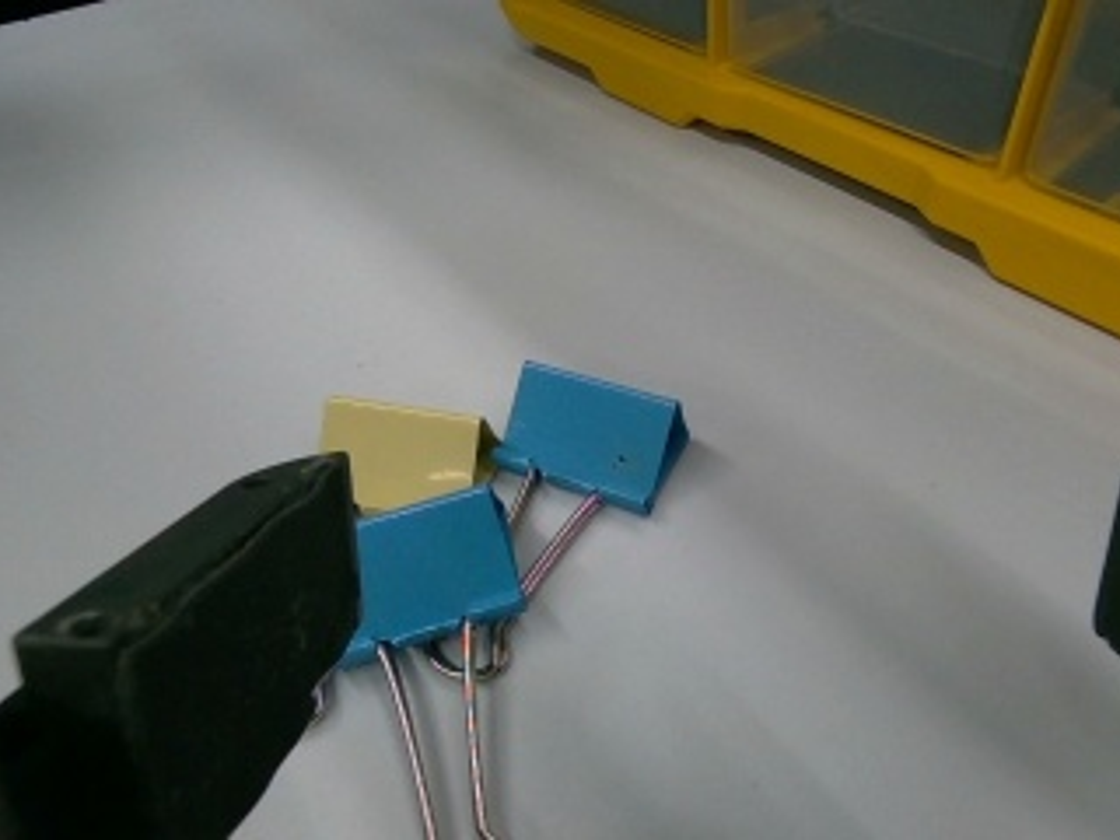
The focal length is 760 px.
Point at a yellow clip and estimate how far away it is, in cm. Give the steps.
Location: (418, 449)
Opposite edges: (322, 450), (489, 474)
Apparent span = sqrt((489 - 322)**2 + (474 - 450)**2) = 169 px
Real span ~ 4.0 cm
Depth = focal length * real span / apparent span = 760 * 4.0 / 169 = 18.0 cm
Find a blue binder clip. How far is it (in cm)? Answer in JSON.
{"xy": [435, 565], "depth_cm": 15.6}
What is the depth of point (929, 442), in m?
0.189
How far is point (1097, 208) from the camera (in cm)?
20.6
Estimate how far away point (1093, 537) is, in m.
0.167
